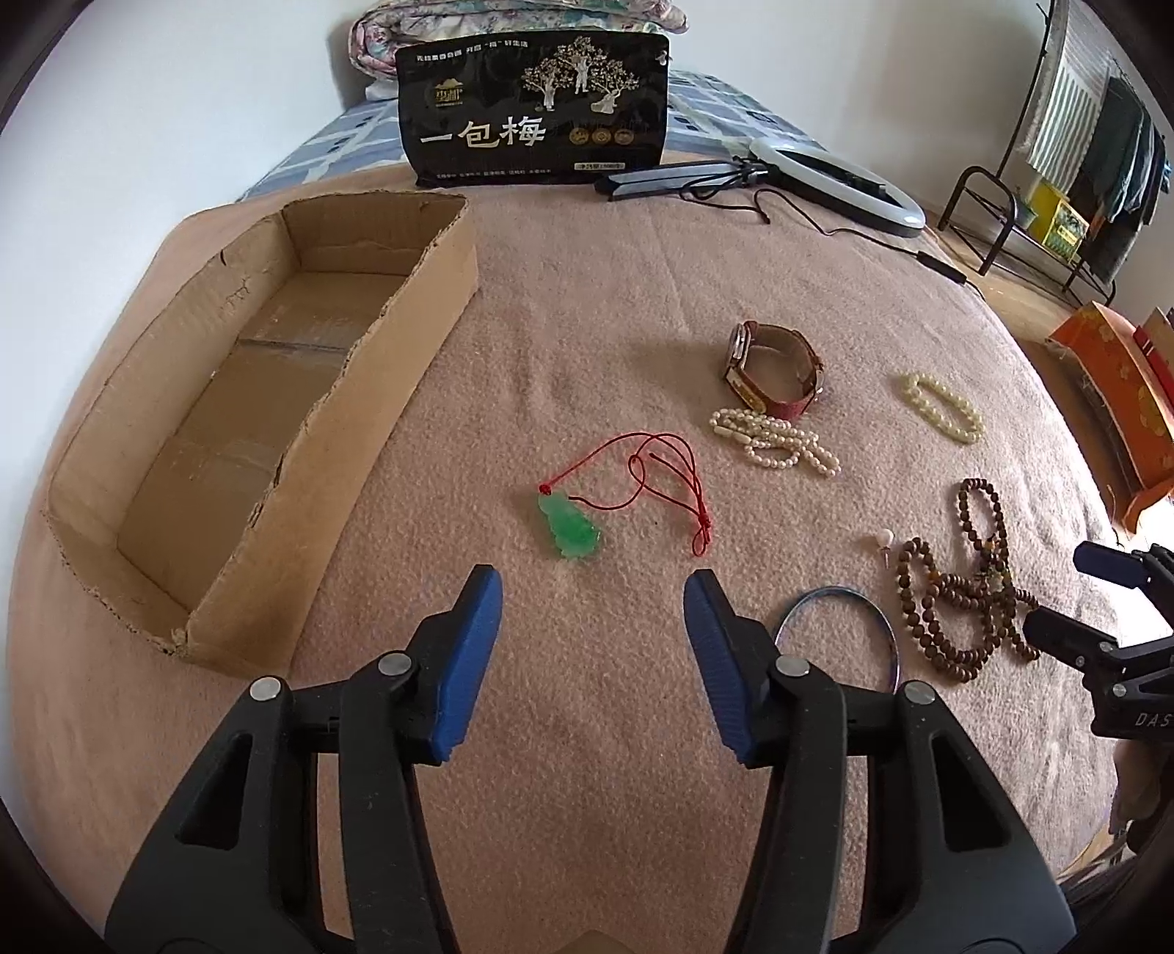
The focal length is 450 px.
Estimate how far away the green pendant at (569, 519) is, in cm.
19.3
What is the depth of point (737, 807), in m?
0.124
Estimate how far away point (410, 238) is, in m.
0.243
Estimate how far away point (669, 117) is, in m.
0.601
